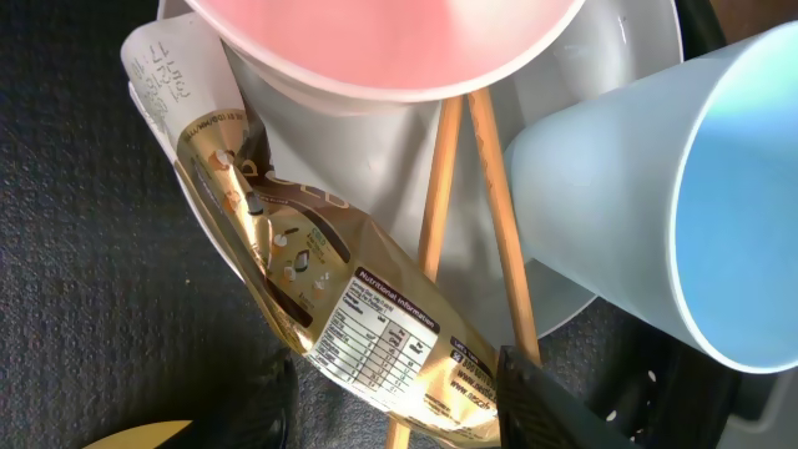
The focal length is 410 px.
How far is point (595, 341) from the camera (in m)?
0.188
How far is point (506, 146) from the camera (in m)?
0.161
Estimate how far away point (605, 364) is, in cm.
19.1
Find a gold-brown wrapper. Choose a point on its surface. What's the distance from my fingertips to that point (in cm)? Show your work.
Where the fingertips would meet: pixel (395, 368), depth ≈ 9.5 cm
Gold-brown wrapper: pixel (355, 309), depth ≈ 10.3 cm
Forward = object depth - fingertip depth = 10.3 - 9.5 = 0.8 cm
Right of the fingertips ≈ -1.0 cm
Down from the fingertips ≈ -1.2 cm
Distance = sqrt(forward^2 + right^2 + down^2) = sqrt(0.8^2 + (-1.0)^2 + (-1.2)^2) = 1.8 cm
